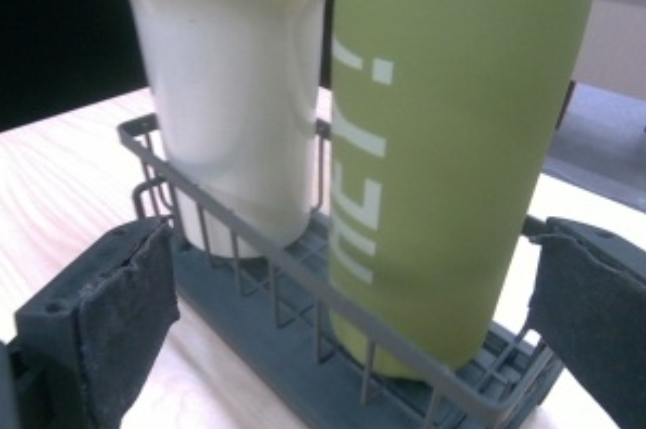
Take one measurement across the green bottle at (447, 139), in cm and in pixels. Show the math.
True span ≈ 6.1 cm
Edge pixels: (334, 114), (541, 161)
Apparent span = √((541 - 334)² + (161 - 114)²) = 212 px
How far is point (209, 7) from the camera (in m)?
0.17
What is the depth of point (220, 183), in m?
0.23
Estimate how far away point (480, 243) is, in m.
0.14
